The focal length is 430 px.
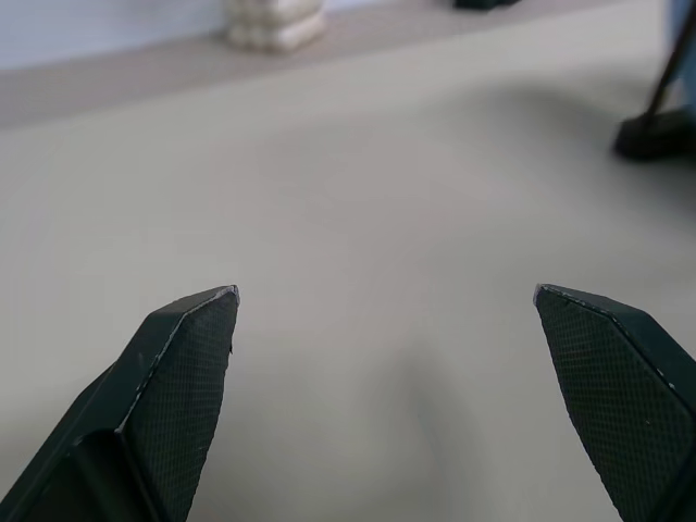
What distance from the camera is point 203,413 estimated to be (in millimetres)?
79

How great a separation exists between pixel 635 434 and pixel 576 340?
0.068 ft

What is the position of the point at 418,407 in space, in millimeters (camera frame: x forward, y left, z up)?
(131, -22, -44)

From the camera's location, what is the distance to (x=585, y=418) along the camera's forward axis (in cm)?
8.2

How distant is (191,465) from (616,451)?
7.1 cm

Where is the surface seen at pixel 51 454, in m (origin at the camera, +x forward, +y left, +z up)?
(0.054, 0.037, -0.024)

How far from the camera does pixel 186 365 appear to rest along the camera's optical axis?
0.237ft

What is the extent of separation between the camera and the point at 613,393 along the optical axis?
0.239ft

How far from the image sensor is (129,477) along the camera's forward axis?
0.191 ft

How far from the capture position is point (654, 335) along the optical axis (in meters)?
0.070

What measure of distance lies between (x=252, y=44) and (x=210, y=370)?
487mm

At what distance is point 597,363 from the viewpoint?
0.078m

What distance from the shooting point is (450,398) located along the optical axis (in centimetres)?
13.1

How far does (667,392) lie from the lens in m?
0.061

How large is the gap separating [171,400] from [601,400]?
7.3 centimetres

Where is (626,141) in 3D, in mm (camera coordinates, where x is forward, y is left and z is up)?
(250, -163, 70)
